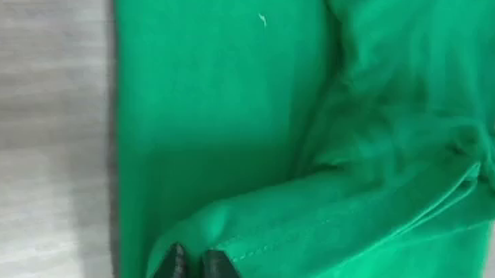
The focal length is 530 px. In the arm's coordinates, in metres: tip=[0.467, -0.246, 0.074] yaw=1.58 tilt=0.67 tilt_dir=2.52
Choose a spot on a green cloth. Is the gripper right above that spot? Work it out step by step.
Green cloth: at (323, 16)
Spot straight below the gripper: (139, 196)
Offset right in the image ≈ 0.076 m
Offset up in the image ≈ 0.061 m
Image right, in the arm's axes = (cos(yaw), sin(yaw)) = (cos(1.58), sin(1.58)) = (-0.009, 1.000)
Image up, in the arm's axes = (-sin(yaw), cos(yaw)) = (-1.000, -0.009)
Move = offset right × image right + offset up × image up = 0.076 × (-0.009, 1.000) + 0.061 × (-1.000, -0.009) = (-0.062, 0.075) m
Goal = tip + move = (0.467, -0.246) + (-0.062, 0.075) = (0.405, -0.171) m
Distance to move = √((-0.062)² + 0.075²) = 0.097 m
Lined up (within 0.02 m)? 0.097 ≥ 0.02, so no
